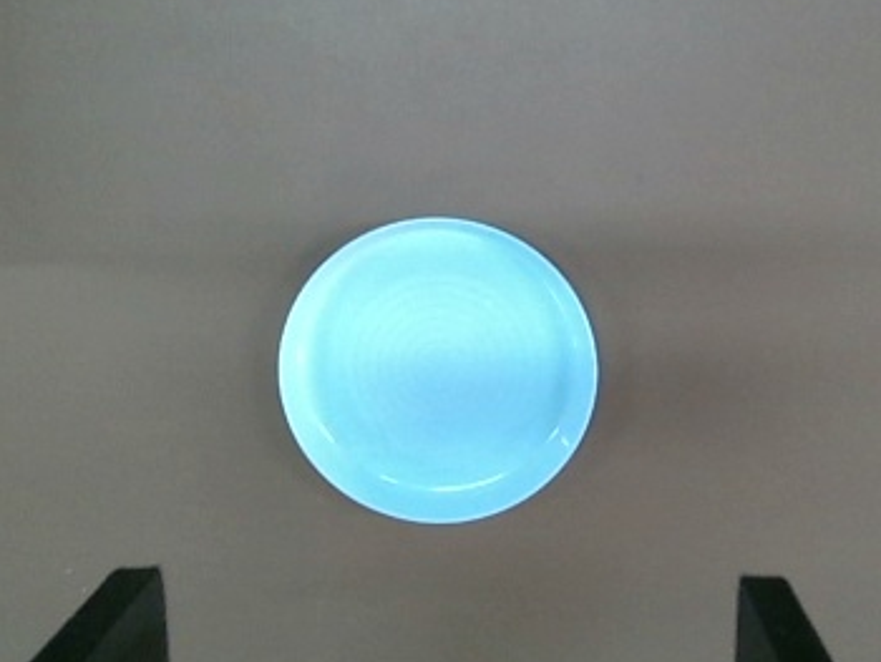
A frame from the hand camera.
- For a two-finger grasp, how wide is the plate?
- 19 cm
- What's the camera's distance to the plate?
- 58 cm
